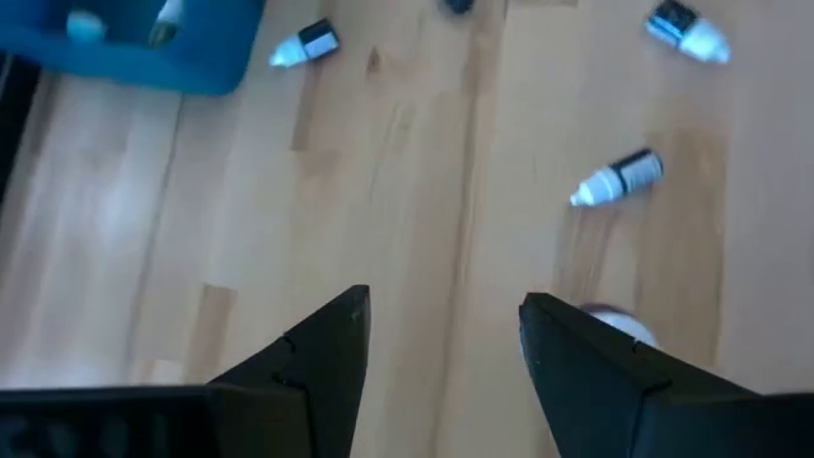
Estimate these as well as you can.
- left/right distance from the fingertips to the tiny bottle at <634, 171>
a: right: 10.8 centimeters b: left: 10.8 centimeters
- a
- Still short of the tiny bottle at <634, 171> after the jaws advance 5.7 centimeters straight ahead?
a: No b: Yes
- b
